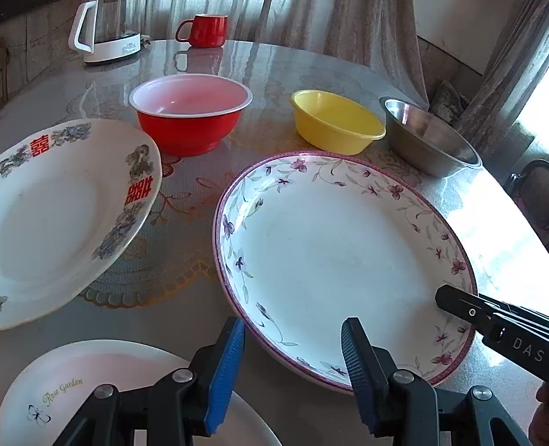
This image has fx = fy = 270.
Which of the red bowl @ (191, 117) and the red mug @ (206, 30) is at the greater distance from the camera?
the red mug
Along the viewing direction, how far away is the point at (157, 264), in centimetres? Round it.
16 cm
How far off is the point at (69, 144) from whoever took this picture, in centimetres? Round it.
19 cm
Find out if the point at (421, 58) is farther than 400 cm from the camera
no
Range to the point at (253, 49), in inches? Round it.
23 in
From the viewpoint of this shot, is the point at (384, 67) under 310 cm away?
yes
